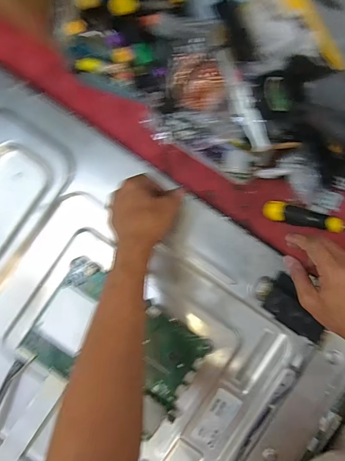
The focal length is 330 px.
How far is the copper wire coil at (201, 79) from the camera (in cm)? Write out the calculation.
Endpoints: (197, 53), (197, 111)
True size ≈ 6.9 cm
Size in pixels = 111 − 53 = 58 px
Depth = focal length × true size ÷ size in pixels = 330 × 6.9 ÷ 58 = 39.3 cm
